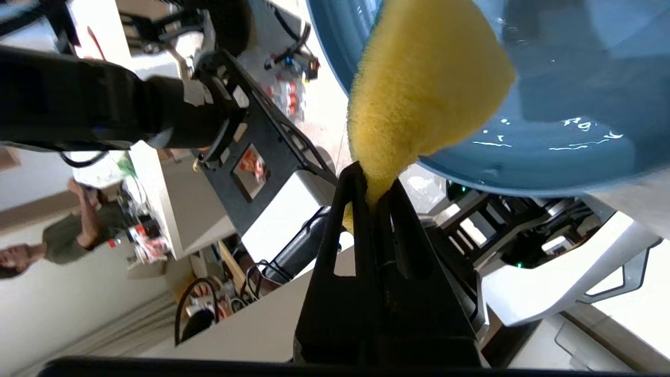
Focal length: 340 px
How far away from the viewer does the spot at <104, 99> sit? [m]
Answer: Roughly 0.31 m.
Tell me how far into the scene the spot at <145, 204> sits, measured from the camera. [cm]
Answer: About 154 cm.
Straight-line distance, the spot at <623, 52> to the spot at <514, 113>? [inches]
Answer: About 2 in.
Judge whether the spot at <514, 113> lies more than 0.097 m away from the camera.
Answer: yes
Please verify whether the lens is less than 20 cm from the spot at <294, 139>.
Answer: no
